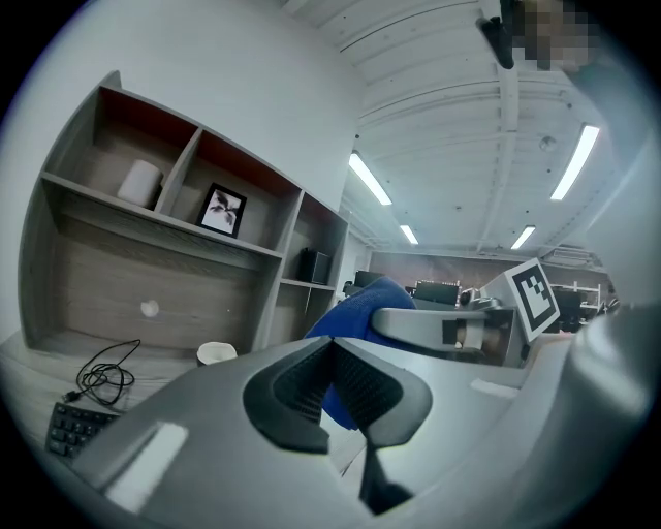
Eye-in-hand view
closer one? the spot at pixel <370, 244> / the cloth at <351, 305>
The cloth at <351, 305>.
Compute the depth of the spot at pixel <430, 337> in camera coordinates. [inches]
Roughly 4.2 inches.
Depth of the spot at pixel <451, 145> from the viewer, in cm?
Roughly 145.3 centimetres.
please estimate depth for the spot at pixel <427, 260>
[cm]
Roughly 482.7 centimetres.
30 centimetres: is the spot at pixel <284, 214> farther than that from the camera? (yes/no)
Yes.
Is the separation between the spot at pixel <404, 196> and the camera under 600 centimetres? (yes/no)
Yes.
